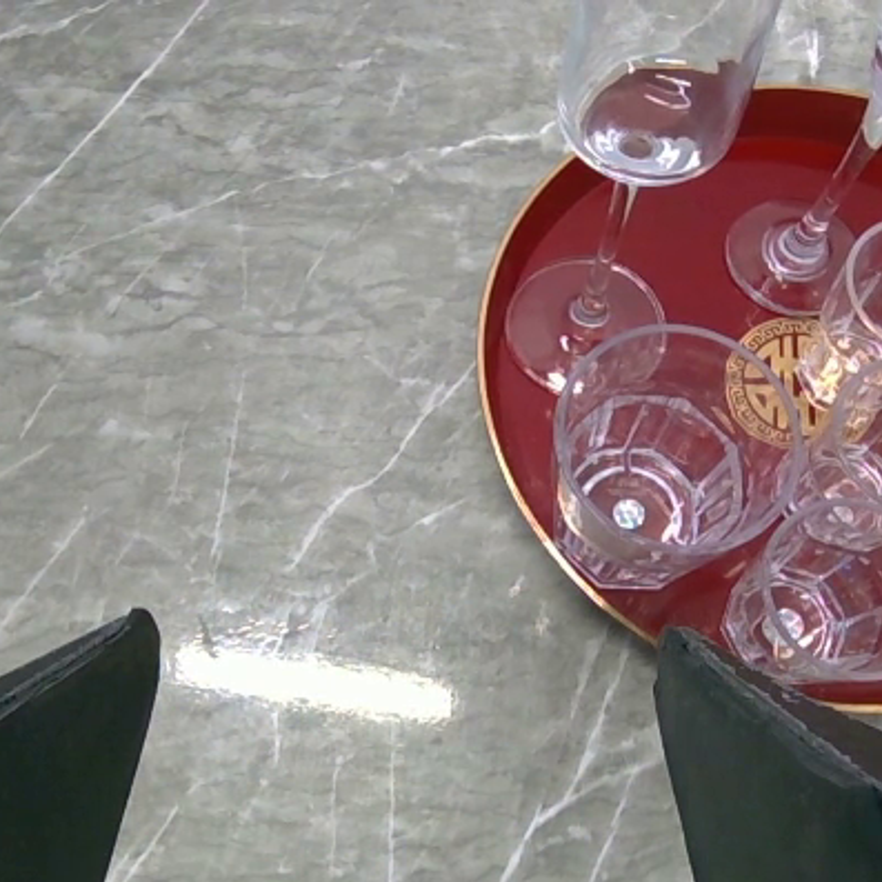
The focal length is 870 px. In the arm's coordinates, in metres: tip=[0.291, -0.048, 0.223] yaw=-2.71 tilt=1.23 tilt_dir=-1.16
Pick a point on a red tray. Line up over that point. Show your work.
Red tray: pixel (794, 134)
Going straight down, the gripper lands at: (405, 761)
Error right in the picture ~ 0.188 m
Error up in the picture ~ 0.306 m
Picture right, in the arm's axes = (cos(yaw), sin(yaw)) = (cos(-2.71), sin(-2.71)) = (-0.908, -0.418)
Picture up, in the arm's axes = (-sin(yaw), cos(yaw)) = (0.418, -0.908)
Move = error right * picture right + error up * picture up = 0.188 * (-0.908, -0.418) + 0.306 * (0.418, -0.908) = (-0.043, -0.356) m
New position = tip + move = (0.291, -0.048) + (-0.043, -0.356) = (0.248, -0.404) m
Length of the move = sqrt((-0.043)**2 + (-0.356)**2) = 0.359 m
Lined up to begin with (within 0.02 m)? 0.359 >= 0.02, so no
